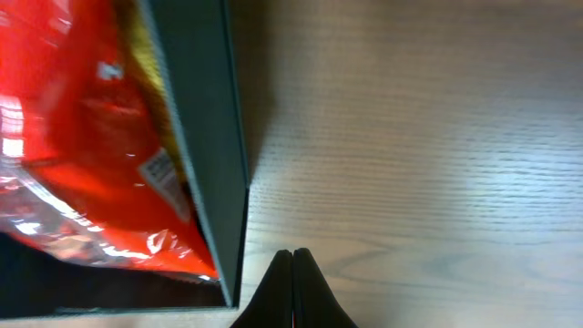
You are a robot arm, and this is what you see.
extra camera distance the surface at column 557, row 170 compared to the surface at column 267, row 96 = 0.042 metres
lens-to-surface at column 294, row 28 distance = 0.137 metres
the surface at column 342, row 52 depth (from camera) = 0.145 metres
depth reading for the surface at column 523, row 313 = 0.334 metres
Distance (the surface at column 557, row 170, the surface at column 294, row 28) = 0.202 metres
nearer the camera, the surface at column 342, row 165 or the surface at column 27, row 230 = The surface at column 27, row 230
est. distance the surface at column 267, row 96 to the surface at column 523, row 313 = 0.391 metres
